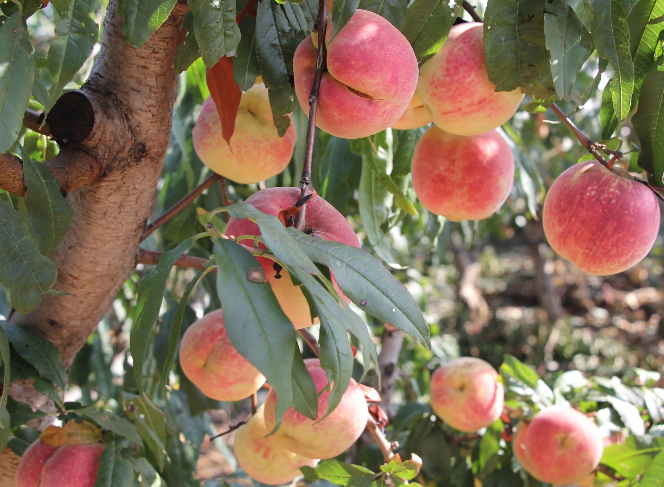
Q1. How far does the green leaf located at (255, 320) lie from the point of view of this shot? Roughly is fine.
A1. 18 in

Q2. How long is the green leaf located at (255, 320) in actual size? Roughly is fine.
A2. 4 in

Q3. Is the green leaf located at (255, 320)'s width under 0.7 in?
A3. nope

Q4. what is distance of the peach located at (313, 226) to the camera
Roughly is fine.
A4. 22 in

